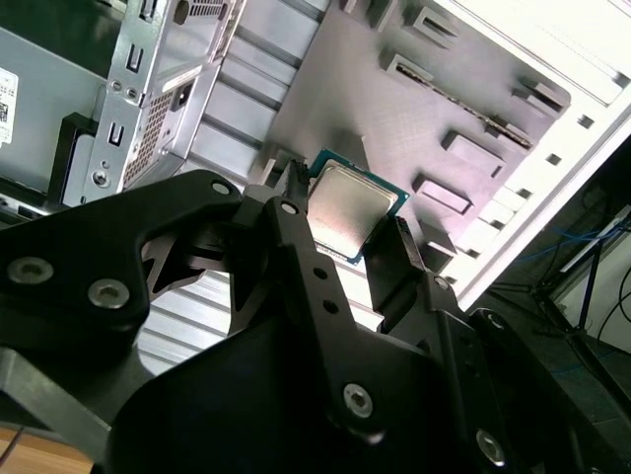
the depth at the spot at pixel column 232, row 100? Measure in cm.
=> 34.1 centimetres
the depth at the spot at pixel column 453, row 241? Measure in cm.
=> 40.5 centimetres
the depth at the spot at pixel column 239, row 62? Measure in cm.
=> 32.6 centimetres
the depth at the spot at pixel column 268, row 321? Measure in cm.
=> 8.0 centimetres
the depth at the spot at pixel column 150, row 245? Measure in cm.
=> 8.5 centimetres
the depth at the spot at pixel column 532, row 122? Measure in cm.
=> 34.0 centimetres
